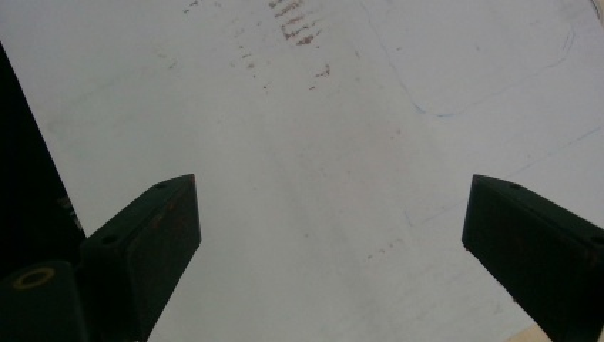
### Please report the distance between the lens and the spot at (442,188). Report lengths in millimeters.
about 274 mm

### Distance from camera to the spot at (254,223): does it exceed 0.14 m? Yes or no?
yes

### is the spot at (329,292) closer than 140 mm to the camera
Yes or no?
no

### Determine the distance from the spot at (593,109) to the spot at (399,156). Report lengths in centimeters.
about 19.2 cm

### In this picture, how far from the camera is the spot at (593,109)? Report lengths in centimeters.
about 28.8 cm

